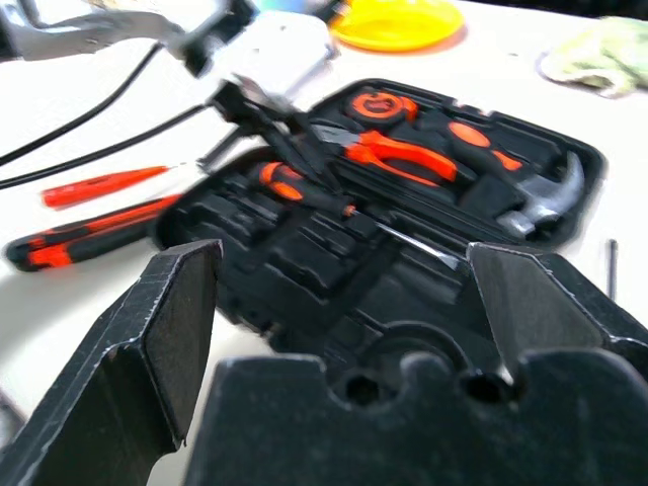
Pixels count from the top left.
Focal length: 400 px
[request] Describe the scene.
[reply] An open black tool case lies on a white table, holding tools such as pliers, a hammer and a tape measure. More tools lie beside it, and a robot gripper reaches in from the upper left. A yellow plate and a crumpled cloth are in the background.
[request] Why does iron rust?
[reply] Iron rusts because it reacts with oxygen and water to form iron oxides.
[request] Work out whether the point at x=365, y=147 or the point at x=24, y=29 is the more distant one.
[reply] Out of the point at x=365, y=147 and the point at x=24, y=29, the one further from the camera is the point at x=365, y=147.
[request] Determine the distance from the point at x=24, y=29 to the screwdriver at pixel x=305, y=193. I need it in centimeters.
[reply] Taking depth into account, the point at x=24, y=29 and the screwdriver at pixel x=305, y=193 are 18 centimetres apart.
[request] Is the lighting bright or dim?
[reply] The lighting is bright, with the pale tabletop looking washed out in places.
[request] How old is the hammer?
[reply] I can't tell the hammer's age from a photo.
[request] please estimate depth for the screwdriver at pixel x=305, y=193
I need it in centimeters.
[reply] Along the camera's viewing axis, the screwdriver at pixel x=305, y=193 is 30 centimetres out.
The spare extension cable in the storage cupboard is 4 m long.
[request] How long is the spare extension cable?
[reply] 4 m
